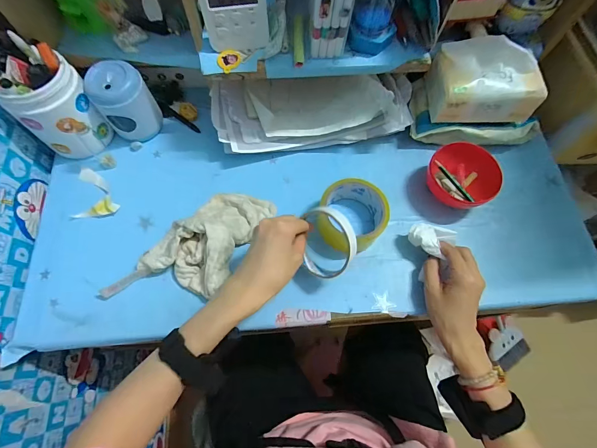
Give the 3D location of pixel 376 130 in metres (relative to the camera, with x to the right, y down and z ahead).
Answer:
(0.123, -0.148, 0.496)

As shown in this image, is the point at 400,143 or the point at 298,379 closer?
the point at 400,143

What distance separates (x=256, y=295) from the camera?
12.96 inches

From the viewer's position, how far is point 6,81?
360 millimetres

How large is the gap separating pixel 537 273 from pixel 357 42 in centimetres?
44.3

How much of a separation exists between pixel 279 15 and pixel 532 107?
0.378m

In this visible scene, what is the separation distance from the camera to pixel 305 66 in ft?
1.276

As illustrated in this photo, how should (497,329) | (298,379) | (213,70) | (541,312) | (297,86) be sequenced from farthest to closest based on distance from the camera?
(541,312) > (497,329) > (298,379) > (297,86) > (213,70)

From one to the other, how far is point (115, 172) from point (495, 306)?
2.254 ft

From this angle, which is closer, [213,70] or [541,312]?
[213,70]

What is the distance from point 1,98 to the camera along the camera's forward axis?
36.9 centimetres

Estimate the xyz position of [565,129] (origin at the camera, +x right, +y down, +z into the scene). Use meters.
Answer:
(0.443, -0.156, 0.520)

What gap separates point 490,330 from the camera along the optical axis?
1056mm

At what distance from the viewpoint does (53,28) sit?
41.2 cm

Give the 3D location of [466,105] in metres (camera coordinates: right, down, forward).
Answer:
(0.233, -0.164, 0.435)

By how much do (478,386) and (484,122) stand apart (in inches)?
14.46

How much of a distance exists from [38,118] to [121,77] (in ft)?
0.371

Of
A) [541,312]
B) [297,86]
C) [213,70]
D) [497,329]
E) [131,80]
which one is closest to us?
[213,70]

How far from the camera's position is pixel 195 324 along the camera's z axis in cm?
31.9

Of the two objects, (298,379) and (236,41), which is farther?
(298,379)

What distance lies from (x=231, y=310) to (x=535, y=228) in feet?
1.541

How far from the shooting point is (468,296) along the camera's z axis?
371 millimetres

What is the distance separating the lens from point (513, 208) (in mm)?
507
